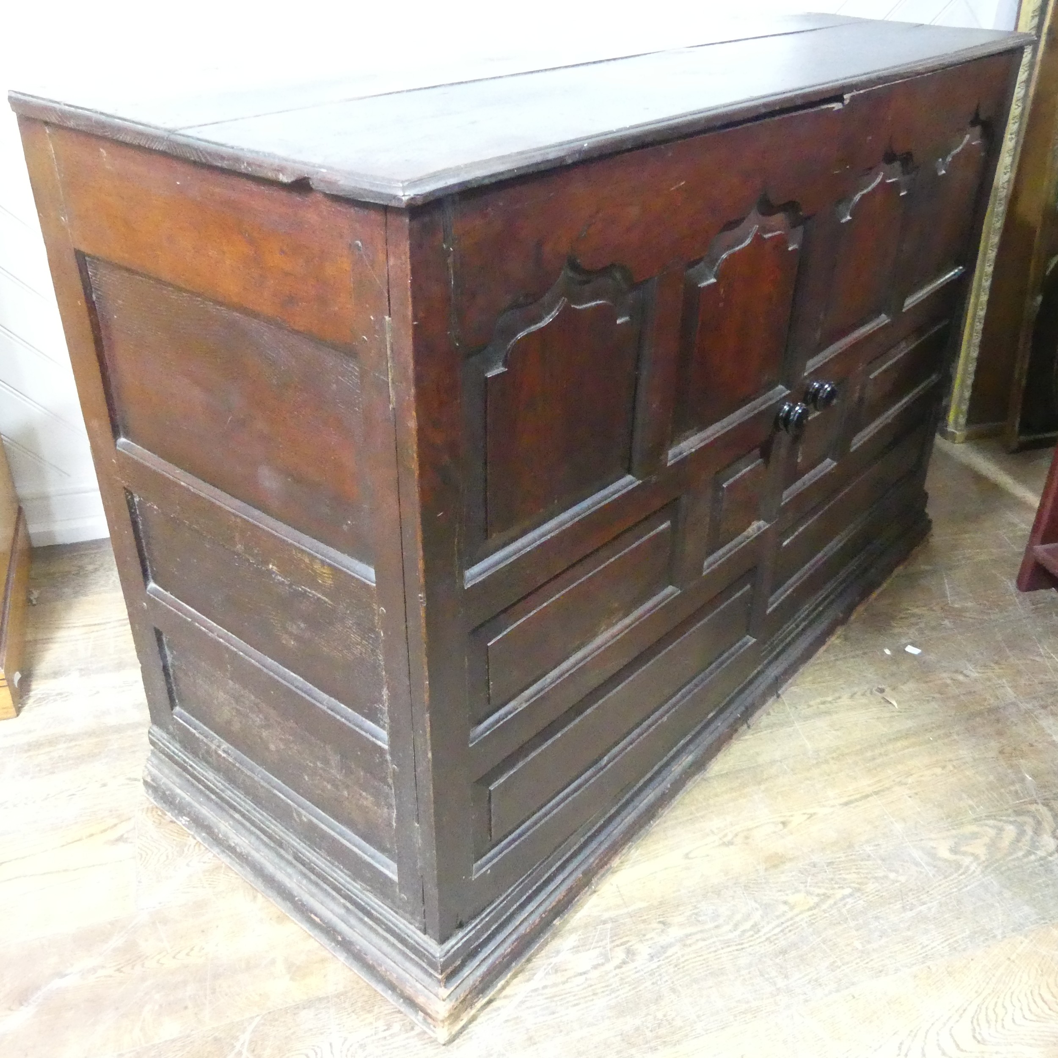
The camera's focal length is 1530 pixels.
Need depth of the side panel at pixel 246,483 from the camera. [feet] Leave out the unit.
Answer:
6.0
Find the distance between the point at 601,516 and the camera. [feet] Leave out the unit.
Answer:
6.2
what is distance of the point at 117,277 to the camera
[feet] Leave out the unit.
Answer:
6.0
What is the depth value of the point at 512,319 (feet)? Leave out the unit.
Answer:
5.4
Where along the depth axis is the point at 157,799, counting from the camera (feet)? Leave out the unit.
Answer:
7.6
